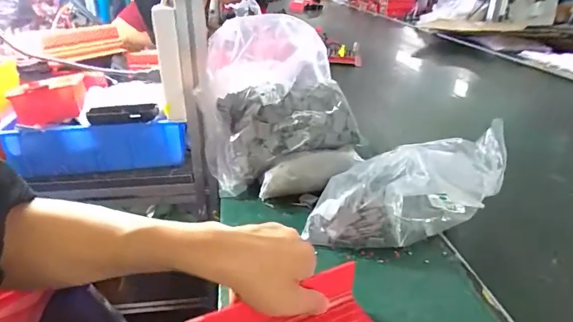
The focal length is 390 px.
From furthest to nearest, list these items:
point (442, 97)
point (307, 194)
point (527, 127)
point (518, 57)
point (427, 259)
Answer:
point (518, 57), point (442, 97), point (527, 127), point (307, 194), point (427, 259)

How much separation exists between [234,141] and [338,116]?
0.17 metres

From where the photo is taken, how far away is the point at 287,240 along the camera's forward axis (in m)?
0.34

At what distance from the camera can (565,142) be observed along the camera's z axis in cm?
100.6

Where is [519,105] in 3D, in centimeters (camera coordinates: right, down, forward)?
(64.3, -15.5, 107.4)

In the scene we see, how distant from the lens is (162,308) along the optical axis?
3.840 feet

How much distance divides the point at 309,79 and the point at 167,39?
0.740ft

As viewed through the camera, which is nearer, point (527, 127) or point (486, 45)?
point (527, 127)

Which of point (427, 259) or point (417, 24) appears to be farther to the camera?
point (417, 24)

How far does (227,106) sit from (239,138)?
56mm

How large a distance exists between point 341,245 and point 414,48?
1.39 m

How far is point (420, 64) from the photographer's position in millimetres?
1486

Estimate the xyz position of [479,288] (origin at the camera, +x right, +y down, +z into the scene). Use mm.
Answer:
(205, 136, 414)

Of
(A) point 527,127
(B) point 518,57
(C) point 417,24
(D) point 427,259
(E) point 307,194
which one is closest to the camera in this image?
(D) point 427,259

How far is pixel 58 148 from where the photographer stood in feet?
2.07

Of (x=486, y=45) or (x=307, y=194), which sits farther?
(x=486, y=45)

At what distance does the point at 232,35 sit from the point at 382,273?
0.39 metres

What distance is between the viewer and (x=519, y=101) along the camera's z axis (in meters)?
1.07

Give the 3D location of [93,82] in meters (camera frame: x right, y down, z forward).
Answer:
(-0.383, -0.157, 0.774)

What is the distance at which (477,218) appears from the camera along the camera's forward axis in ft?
3.62

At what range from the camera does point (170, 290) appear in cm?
117.6

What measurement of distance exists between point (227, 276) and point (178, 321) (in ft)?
3.26

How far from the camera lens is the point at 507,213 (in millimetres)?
1060
